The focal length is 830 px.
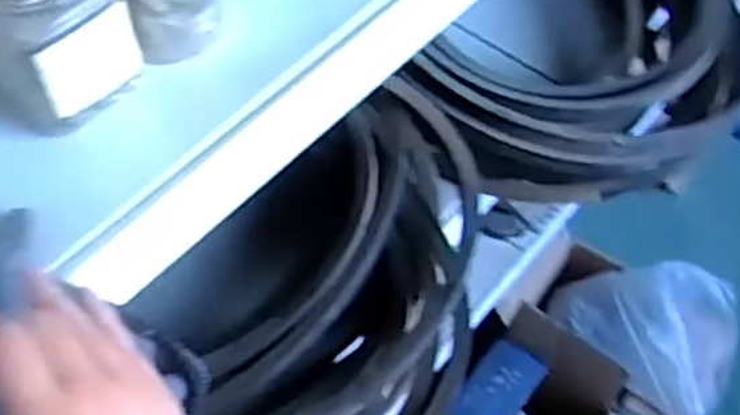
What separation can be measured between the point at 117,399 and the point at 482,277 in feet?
2.889

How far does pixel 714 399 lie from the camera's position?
1276 millimetres

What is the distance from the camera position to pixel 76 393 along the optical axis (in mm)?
338

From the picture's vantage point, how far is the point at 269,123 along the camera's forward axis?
47.7cm

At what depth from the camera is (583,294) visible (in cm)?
135.0

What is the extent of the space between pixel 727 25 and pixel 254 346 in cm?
59.1

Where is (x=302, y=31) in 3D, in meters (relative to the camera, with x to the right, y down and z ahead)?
(-0.041, -0.107, 0.499)

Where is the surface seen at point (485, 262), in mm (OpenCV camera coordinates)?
(163, 78, 1183)

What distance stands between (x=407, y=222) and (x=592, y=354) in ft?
2.286

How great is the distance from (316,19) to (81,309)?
225 mm

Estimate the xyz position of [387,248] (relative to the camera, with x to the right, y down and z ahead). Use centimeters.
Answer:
(1.5, 3.3, 68.1)

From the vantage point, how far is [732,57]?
0.843 metres

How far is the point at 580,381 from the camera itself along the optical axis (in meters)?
1.281

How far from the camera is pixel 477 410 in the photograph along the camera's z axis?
1.274m

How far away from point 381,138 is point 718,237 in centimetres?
116.1

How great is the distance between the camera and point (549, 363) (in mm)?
1237

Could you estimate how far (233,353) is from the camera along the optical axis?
60.7 centimetres
